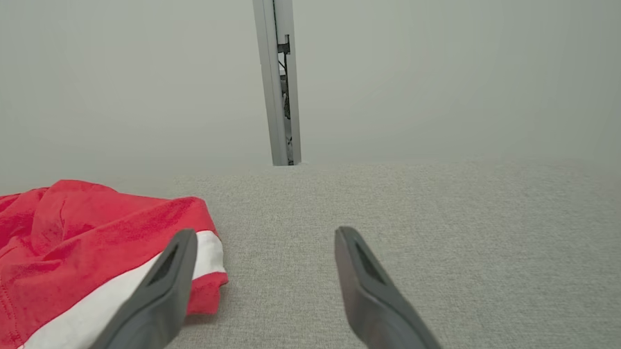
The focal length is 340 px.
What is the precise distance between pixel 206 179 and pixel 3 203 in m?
0.217

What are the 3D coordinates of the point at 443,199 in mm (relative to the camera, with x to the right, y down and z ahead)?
(131, 25, 361)

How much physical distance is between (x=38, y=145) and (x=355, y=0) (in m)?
0.759

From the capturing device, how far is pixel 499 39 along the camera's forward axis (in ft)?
2.193

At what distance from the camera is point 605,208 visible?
343mm

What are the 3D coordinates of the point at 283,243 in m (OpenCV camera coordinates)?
(-0.023, 0.059, 0.290)

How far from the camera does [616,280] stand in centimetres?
25.3

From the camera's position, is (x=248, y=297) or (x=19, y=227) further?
(x=19, y=227)

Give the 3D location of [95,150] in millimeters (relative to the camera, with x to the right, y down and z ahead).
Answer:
(-499, -59, 741)

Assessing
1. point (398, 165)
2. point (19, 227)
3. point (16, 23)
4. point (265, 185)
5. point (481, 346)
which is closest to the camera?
point (481, 346)

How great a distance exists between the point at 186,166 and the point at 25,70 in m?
0.394

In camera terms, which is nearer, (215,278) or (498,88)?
(215,278)

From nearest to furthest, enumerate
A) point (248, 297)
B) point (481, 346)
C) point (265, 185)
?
point (481, 346) → point (248, 297) → point (265, 185)

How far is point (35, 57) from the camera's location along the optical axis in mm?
655

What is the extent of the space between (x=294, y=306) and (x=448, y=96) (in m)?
0.601

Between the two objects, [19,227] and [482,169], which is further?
[482,169]

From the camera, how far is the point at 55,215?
0.864 feet

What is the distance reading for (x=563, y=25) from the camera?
0.657 m

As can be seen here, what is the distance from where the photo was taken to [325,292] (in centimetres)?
23.9

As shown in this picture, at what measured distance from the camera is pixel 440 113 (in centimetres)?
72.6

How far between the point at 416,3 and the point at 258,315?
61.5 centimetres

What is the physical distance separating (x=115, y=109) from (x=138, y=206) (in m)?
0.540

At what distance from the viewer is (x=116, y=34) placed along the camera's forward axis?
2.130 feet
